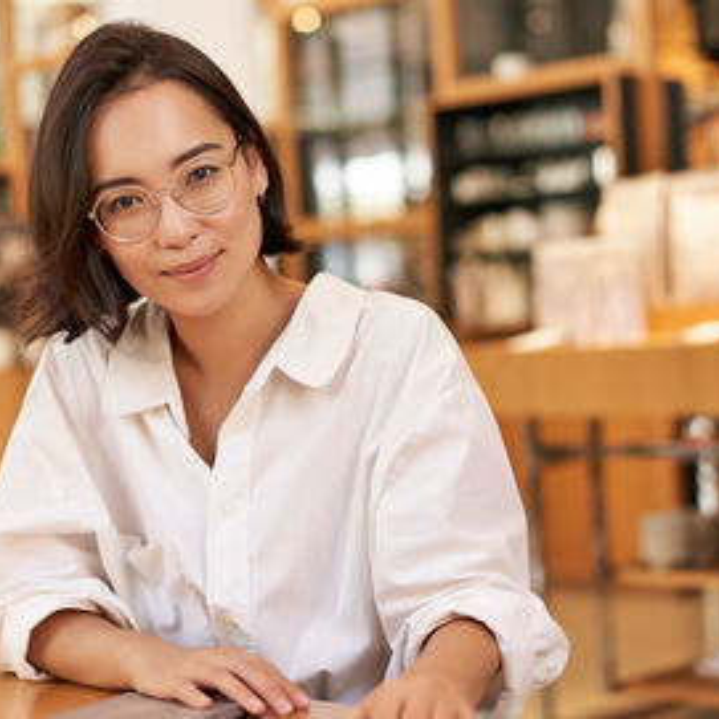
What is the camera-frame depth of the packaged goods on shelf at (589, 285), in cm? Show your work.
Opposite edges: (534, 297), (645, 297)
Physical size parallel to the image plane ≈ 22.5 cm
Size in the image = 645 − 534 = 111 px
Focal length ≈ 1700 px
Distance from the camera = focal length × physical size ÷ size in the image = 1700 × 22.5 ÷ 111 = 344.6 cm
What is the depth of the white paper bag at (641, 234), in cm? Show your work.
Opposite edges: (648, 174), (648, 301)
Physical size parallel to the image plane ≈ 28.6 cm
Size in the image = 301 − 174 = 127 px
Distance from the camera = focal length × physical size ÷ size in the image = 1700 × 28.6 ÷ 127 = 382.8 cm
